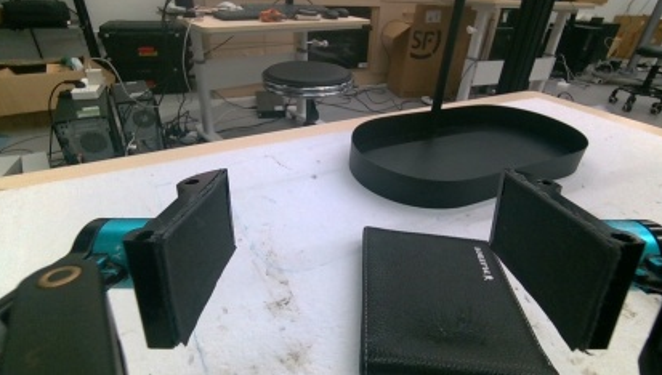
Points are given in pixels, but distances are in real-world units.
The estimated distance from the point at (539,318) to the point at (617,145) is 0.38 m.
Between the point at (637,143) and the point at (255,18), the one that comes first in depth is the point at (637,143).
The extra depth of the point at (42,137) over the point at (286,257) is 1.56 m.
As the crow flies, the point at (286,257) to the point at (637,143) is 0.52 m.
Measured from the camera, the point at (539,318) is 0.22 m away.
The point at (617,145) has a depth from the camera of 0.47 m.
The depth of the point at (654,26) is 3.28 m.
